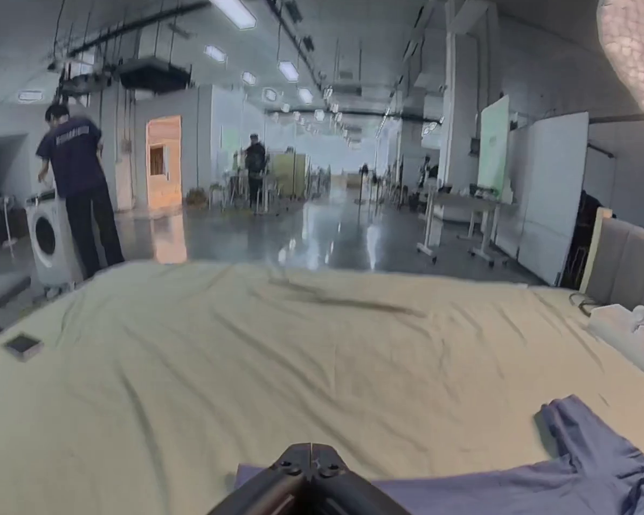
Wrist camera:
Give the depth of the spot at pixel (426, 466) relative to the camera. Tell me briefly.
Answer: Around 1.0 ft.
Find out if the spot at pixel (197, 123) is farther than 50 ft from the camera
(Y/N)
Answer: N
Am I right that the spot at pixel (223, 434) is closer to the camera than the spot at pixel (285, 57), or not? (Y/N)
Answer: Y
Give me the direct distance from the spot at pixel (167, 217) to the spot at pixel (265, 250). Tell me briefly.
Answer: About 10.7 ft apart.
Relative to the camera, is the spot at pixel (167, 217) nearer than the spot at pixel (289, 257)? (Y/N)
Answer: N
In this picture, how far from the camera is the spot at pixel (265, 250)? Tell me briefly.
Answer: It's 11.0 ft away.
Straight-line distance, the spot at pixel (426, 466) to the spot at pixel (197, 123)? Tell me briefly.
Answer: Estimated: 25.1 ft.
